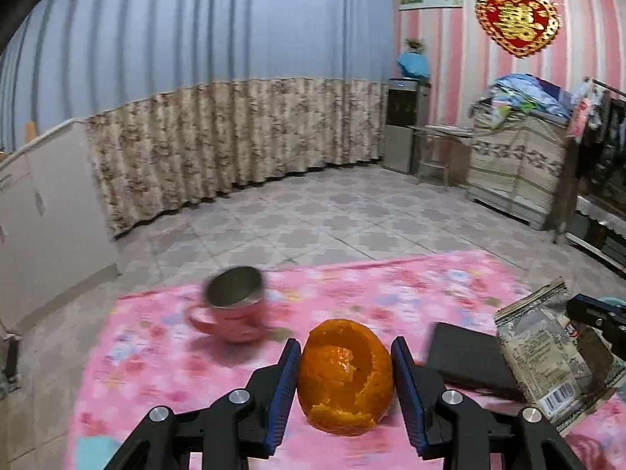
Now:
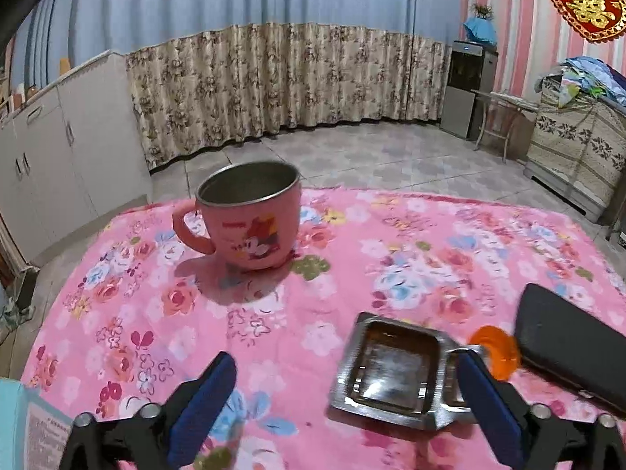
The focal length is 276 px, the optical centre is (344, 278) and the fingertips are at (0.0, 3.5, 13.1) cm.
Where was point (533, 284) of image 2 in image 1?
[437, 322]
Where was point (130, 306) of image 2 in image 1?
[160, 375]
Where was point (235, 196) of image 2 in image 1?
[228, 297]
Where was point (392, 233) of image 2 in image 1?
[333, 302]
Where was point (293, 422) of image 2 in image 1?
[290, 430]
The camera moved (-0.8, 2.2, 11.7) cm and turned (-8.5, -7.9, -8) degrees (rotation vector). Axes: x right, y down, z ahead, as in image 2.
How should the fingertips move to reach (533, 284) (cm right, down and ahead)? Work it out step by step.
Same point in image 1: (437, 322)
Lens distortion: too large to triangulate
Depth ≈ 19.7 cm
Right of the camera ≈ 16.2 cm
Down from the camera ≈ 0.5 cm
From the fingertips = (right, down, depth) − fingertips = (16.2, 0.5, 19.7) − (0.0, 3.5, 13.1) = (16.2, -3.0, 6.6) cm
Between the fingers? no
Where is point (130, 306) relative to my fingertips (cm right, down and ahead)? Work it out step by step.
Same point in image 1: (160, 375)
Lens distortion: large, but it has little effect on this depth
Corrected for the turn = (160, 375) rotated by (8.5, 7.9, 8) degrees = (208, 305)
Disparity in x = 208 − 130 = 78 px
Pixels from centre = 208 − 344 = -136 px
Depth = (focal length × move right − pixels from centre × move ahead) ÷ disparity = (276 × (-0.8) − (-136) × 11.7) ÷ 78 = (-220.8 − (-1591.2)) ÷ 78 = 1370.4 ÷ 78 = 17.6 cm
Right of the camera ≈ -17.7 cm
Down from the camera ≈ 2.3 cm
From the fingertips = (right, down, depth) − fingertips = (-17.7, 2.3, 17.6) − (0.0, 3.5, 13.1) = (-17.7, -1.2, 4.5) cm
Between the fingers? no
